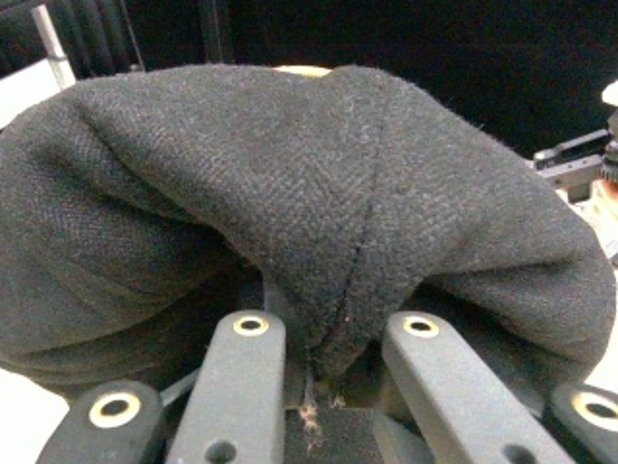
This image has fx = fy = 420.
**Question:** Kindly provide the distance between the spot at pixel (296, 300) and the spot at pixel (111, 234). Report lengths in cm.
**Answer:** Roughly 3.9 cm.

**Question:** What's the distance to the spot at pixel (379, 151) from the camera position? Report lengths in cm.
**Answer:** Roughly 7.8 cm.

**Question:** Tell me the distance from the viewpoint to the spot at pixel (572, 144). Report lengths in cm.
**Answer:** Roughly 36.9 cm.

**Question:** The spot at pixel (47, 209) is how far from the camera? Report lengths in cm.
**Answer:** Roughly 7.6 cm.

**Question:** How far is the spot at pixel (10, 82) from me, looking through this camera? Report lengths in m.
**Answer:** Roughly 1.421 m.

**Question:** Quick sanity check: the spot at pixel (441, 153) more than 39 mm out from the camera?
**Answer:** Yes.

